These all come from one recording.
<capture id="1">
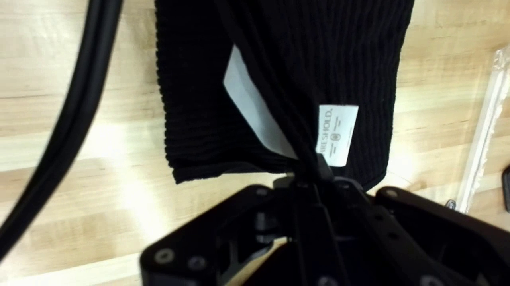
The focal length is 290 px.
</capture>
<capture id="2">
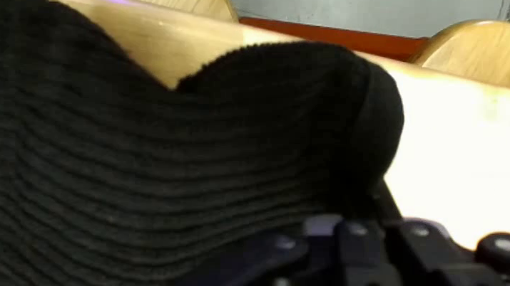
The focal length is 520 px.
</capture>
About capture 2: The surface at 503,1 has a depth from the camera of 1.690 metres.
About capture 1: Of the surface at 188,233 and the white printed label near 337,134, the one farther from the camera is the white printed label near 337,134.
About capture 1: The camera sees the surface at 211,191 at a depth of 0.274 metres.
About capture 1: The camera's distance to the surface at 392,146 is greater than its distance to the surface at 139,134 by 0.077 metres.
